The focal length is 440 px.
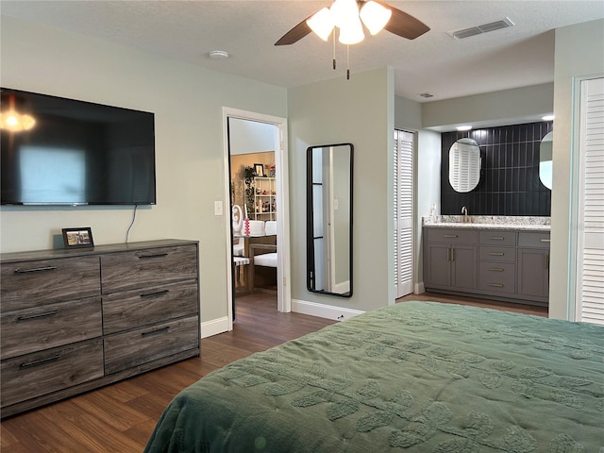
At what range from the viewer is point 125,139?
327 cm

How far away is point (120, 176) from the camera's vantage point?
3.24 metres

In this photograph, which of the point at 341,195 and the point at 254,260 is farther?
the point at 254,260

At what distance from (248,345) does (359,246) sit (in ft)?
4.71

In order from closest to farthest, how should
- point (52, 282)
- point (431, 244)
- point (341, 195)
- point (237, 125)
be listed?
point (52, 282) → point (341, 195) → point (431, 244) → point (237, 125)

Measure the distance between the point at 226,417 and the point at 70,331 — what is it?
1.84 metres

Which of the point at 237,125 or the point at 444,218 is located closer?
the point at 444,218

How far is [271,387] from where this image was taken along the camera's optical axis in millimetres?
1371

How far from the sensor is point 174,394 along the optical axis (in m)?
2.80

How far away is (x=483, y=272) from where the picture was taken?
5.32m

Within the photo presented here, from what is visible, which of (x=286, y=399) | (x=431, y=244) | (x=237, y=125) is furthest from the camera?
(x=237, y=125)

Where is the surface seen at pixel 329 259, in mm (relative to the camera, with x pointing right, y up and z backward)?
(293, -343, -4586)

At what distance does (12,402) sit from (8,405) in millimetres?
21

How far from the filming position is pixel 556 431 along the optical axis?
42.7 inches

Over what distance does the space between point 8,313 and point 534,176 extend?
556 cm

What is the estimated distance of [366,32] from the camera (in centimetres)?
309

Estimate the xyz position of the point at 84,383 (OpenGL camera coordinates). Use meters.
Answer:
(-1.38, -1.00, -2.77)

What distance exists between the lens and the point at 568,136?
9.98 feet

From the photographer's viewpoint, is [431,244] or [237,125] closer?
[431,244]

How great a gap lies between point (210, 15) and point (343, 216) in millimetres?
2291

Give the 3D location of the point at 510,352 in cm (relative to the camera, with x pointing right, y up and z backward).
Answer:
(78, -47, -164)

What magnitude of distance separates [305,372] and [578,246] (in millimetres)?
2529

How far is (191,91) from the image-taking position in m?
3.86
